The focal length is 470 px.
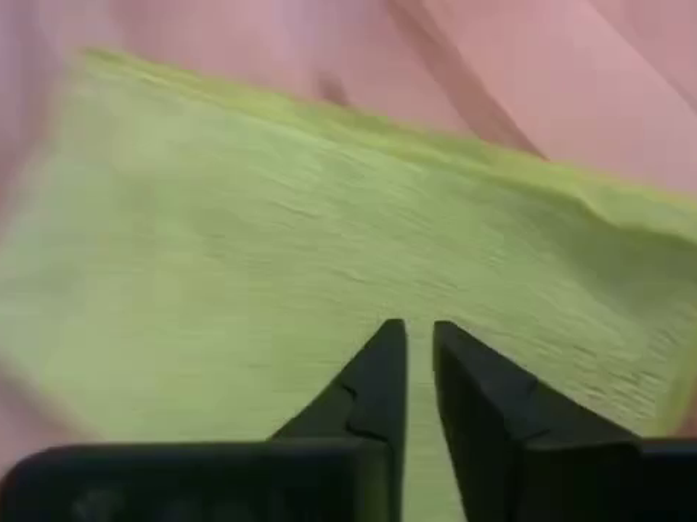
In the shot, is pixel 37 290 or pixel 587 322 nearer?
pixel 587 322

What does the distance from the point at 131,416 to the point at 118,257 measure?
0.238 feet

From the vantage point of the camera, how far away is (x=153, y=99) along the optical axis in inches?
9.41

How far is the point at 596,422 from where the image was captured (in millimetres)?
60

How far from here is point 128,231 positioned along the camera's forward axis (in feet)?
0.738

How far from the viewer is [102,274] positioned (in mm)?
226

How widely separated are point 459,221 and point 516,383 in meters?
0.094

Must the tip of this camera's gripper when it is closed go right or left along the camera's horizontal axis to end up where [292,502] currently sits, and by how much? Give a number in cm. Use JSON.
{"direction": "left", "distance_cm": 2.3}

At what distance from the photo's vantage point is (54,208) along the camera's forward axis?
25.2 cm

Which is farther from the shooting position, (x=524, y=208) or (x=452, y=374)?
(x=524, y=208)

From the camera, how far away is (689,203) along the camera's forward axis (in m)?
0.131

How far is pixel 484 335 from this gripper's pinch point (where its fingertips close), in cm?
4.7

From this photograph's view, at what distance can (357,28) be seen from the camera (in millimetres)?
197

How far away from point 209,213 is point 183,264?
2.4cm

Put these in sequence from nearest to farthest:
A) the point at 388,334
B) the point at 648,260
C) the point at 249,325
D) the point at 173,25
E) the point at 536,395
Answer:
the point at 536,395 → the point at 388,334 → the point at 648,260 → the point at 249,325 → the point at 173,25

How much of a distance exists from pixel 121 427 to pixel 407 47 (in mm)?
192

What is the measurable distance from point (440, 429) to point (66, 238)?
204mm

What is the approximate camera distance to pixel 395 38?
7.38 inches

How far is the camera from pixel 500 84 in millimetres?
164

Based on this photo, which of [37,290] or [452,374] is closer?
[452,374]

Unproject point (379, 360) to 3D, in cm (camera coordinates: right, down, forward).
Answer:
(0.6, 1.7, 8.1)

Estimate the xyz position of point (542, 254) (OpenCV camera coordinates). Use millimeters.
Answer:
(62, -2, 146)

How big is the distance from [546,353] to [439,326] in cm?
5.5

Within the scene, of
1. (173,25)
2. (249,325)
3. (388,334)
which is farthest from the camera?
(173,25)

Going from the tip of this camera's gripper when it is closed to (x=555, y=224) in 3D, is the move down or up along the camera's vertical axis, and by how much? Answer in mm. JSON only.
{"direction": "up", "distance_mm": 31}

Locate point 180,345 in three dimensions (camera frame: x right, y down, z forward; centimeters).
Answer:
(-6.8, 3.5, 19.7)

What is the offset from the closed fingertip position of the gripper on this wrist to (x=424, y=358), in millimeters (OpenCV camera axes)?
(6, 13, 46)
